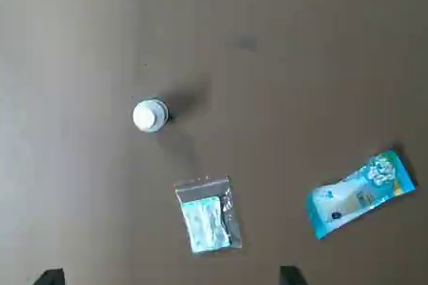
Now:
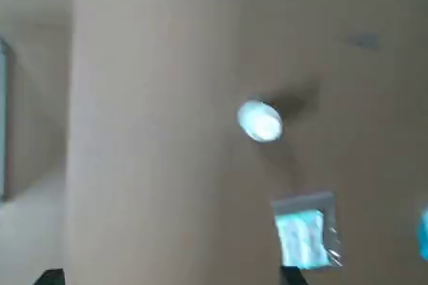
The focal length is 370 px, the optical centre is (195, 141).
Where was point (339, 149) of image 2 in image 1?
[231, 139]
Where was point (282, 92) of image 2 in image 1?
[177, 89]
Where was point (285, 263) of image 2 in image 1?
[191, 246]
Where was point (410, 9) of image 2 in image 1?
[281, 13]
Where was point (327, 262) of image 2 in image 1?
[229, 244]
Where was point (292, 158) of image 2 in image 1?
[189, 149]
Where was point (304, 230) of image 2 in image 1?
[205, 214]
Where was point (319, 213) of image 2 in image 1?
[218, 199]
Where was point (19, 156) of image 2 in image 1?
out of view
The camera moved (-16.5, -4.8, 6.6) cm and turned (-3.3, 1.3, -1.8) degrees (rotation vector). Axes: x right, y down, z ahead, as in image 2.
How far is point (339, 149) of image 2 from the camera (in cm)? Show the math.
In image 1: (231, 139)
Lens distortion: small
Corrected for the turn = (231, 139) rotated by (3.3, -1.3, 1.8) degrees = (223, 119)
Parallax in x = 223 − 339 = -116 px
Pixels from centre = 223 − 195 = 28 px
Depth = (focal length × move right − pixels from centre × move ahead) / parallax = (370 × (-16.5) − 28 × 6.6) / (-116) = (-6105 − 184.8) / (-116) = -6289.8 / (-116) = 54.2 cm
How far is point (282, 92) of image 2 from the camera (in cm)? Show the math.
In image 1: (177, 89)
Lens distortion: small
Corrected for the turn = (177, 89) rotated by (3.3, -1.3, 1.8) degrees = (170, 66)
Parallax in x = 170 − 282 = -112 px
Pixels from centre = 170 − 195 = -25 px
Depth = (focal length × move right − pixels from centre × move ahead) / parallax = (370 × (-16.5) − (-25) × 6.6) / (-112) = (-6105 − (-165)) / (-112) = -5940 / (-112) = 53.0 cm
